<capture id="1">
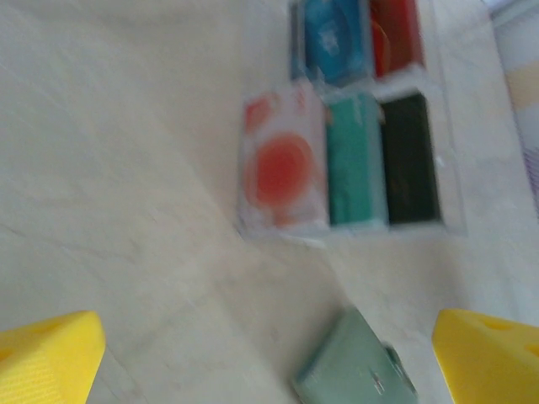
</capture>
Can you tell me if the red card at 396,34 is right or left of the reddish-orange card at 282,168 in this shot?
right

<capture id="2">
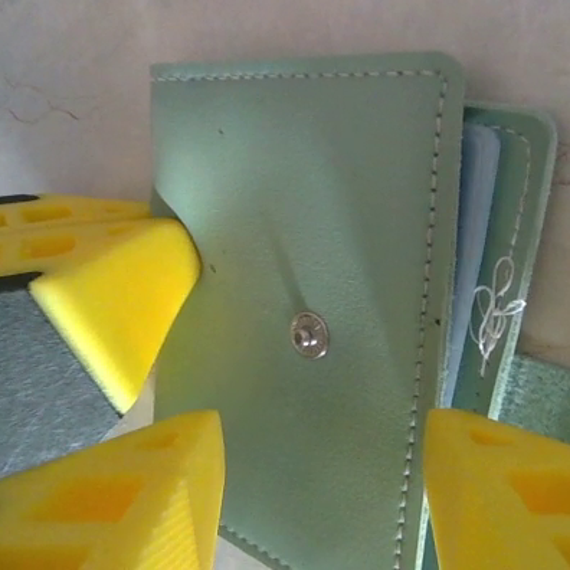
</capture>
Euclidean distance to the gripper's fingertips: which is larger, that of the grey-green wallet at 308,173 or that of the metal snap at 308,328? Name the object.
grey-green wallet

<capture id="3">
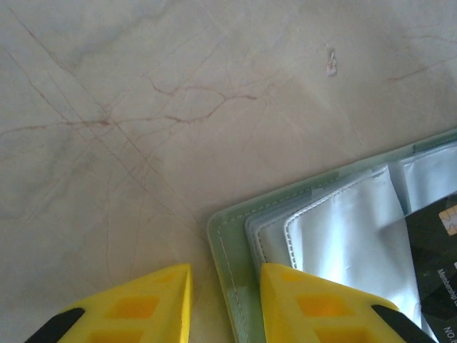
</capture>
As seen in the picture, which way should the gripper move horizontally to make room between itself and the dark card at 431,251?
left

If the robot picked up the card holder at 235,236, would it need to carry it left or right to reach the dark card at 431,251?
right

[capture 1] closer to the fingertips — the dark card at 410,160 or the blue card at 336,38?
dark card

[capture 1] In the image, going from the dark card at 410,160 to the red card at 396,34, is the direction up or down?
up

